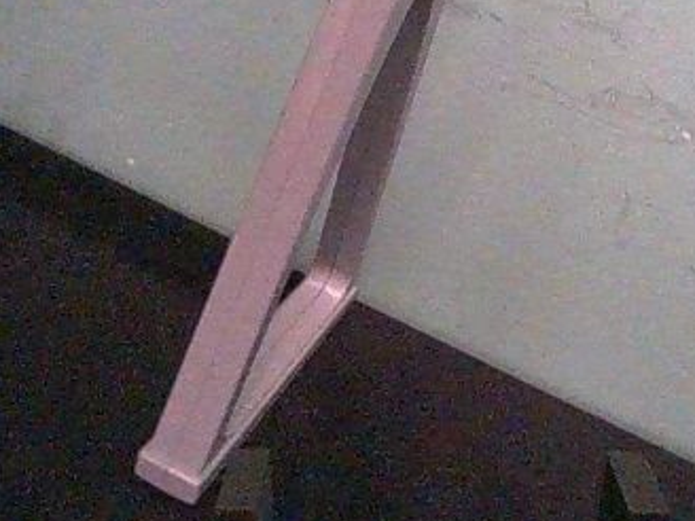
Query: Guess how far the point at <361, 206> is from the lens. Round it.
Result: Roughly 39 centimeters.
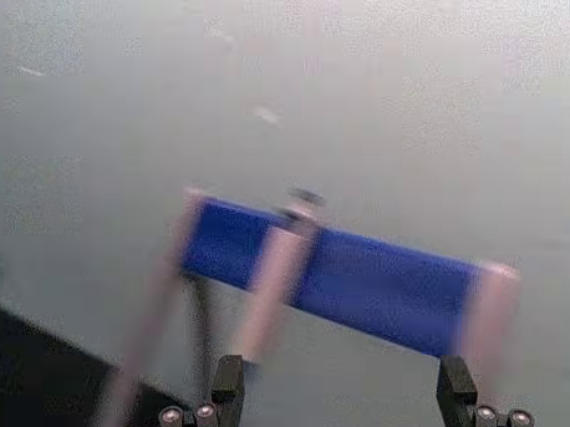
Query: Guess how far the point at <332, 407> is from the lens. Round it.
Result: Roughly 51 centimeters.
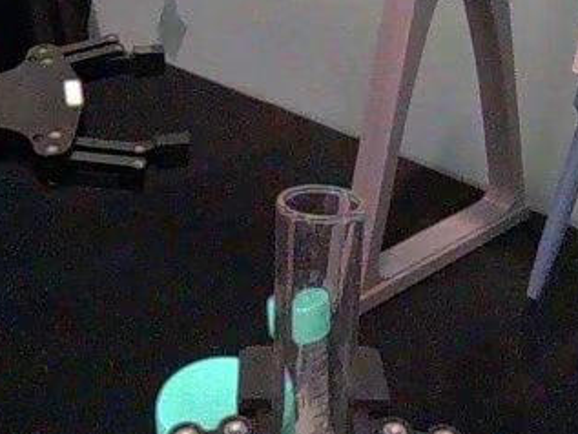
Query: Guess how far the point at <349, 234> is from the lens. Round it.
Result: Roughly 14 centimeters.
